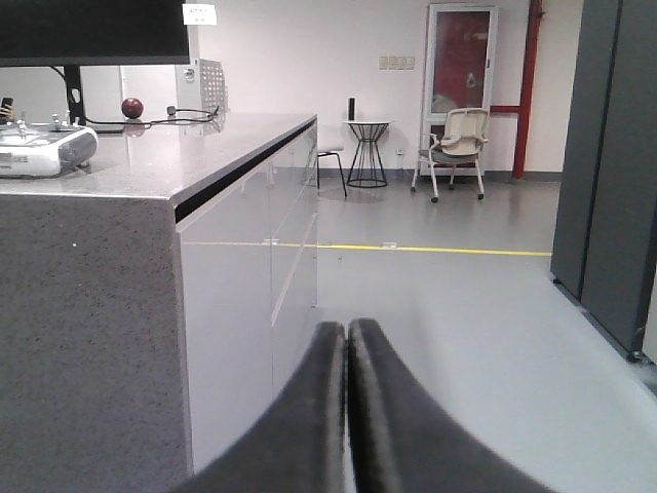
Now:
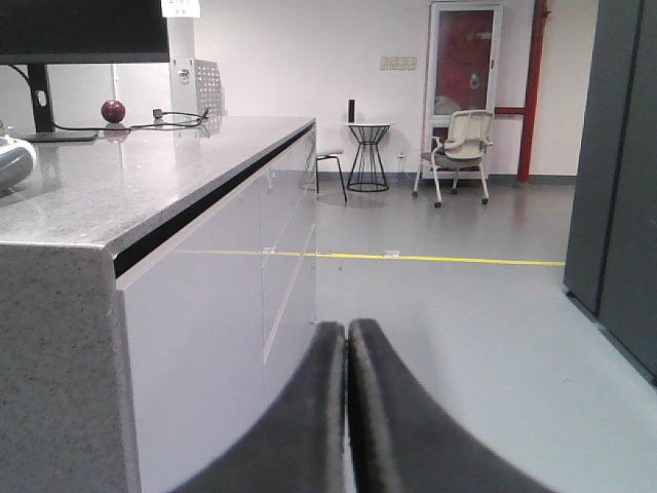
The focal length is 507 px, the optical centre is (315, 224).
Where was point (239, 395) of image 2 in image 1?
[253, 344]
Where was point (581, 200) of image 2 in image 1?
[566, 192]
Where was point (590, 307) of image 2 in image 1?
[574, 292]
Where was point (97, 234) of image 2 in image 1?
[161, 192]
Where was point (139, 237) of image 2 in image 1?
[188, 197]
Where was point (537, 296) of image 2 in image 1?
[525, 283]
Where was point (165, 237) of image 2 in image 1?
[203, 201]
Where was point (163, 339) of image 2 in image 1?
[202, 277]
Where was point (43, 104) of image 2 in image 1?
[77, 100]
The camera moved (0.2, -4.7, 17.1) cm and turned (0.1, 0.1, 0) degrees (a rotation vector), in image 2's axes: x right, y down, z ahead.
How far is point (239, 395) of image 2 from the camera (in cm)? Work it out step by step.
Same point in image 1: (253, 344)
Lens distortion: small
With the camera's turn undone = (253, 344) rotated by (-0.1, -0.1, 0) degrees = (252, 345)
Disparity in y = 345 − 395 = -50 px
Pixels from centre = 345 − 224 = 121 px
Depth = (focal length × move down − pixels from centre × move ahead) / disparity = (507 × (-4.7) − 121 × 17.1) / (-50) = (-2382.9 − 2069.1) / (-50) = -4452 / (-50) = 89.0 cm
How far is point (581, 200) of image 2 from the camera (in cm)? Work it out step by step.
Same point in image 1: (566, 192)
Lens distortion: small
With the camera's turn undone = (566, 192) rotated by (-0.1, -0.1, 0) degrees = (565, 193)
Disparity in x = 565 − 581 = -16 px
Pixels from centre = 565 − 315 = 250 px
Depth = (focal length × move right − pixels from centre × move ahead) / disparity = (507 × 0.2 − 250 × 17.1) / (-16) = (101.4 − 4275) / (-16) = -4173.6 / (-16) = 260.9 cm
